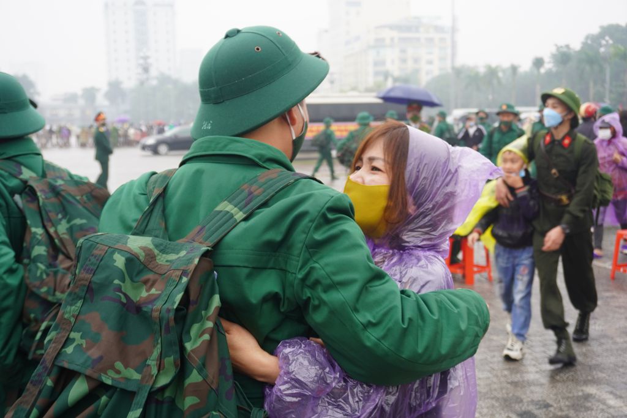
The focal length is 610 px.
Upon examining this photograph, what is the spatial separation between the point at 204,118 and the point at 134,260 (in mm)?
497

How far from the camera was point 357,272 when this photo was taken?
131 cm

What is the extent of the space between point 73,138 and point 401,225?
58.8 m

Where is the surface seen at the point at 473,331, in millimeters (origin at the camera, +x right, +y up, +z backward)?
(385, -296, -1481)

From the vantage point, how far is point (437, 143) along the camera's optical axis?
2.05 metres

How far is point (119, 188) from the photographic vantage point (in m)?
1.82

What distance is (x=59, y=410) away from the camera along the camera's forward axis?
4.20 feet

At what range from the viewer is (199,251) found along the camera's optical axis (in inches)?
52.1

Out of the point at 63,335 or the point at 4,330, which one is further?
the point at 4,330

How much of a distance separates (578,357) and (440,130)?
24.7 ft

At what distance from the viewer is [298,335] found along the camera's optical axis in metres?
1.49

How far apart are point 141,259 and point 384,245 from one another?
3.15 ft

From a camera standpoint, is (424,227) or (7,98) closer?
(424,227)

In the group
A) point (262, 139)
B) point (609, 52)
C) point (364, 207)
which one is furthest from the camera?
point (609, 52)

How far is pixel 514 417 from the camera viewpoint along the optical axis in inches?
152

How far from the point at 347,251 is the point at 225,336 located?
0.34m

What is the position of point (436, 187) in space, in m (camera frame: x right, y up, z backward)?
(0.41, 0.07, -2.04)

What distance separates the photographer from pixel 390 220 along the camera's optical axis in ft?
6.46

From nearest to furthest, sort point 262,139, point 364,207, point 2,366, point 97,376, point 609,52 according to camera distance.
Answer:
point 97,376
point 262,139
point 364,207
point 2,366
point 609,52

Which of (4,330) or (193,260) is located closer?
(193,260)

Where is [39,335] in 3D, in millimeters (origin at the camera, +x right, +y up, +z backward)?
(-686, -316, -1534)

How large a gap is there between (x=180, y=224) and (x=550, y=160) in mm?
3685

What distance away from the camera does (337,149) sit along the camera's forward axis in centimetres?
1303
